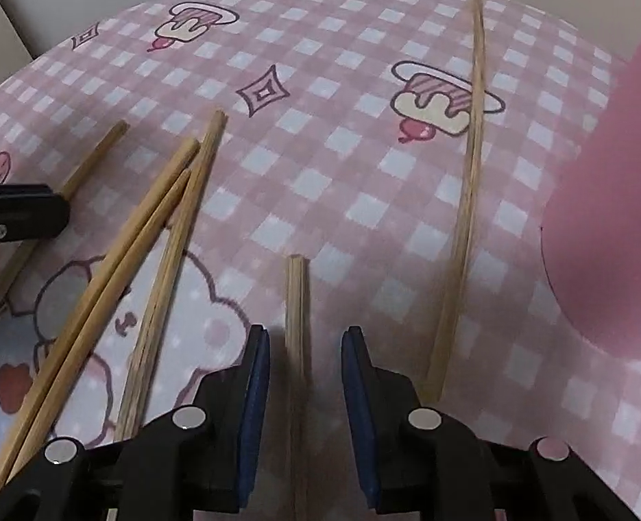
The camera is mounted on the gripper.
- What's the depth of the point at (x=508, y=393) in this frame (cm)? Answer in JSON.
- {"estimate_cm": 11.9}
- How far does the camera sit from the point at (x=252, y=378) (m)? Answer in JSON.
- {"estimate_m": 0.095}
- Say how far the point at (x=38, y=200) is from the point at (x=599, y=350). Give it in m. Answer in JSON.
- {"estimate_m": 0.213}
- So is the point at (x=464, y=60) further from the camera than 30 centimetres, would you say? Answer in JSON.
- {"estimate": false}
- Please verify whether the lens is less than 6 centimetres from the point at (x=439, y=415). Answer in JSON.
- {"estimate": false}
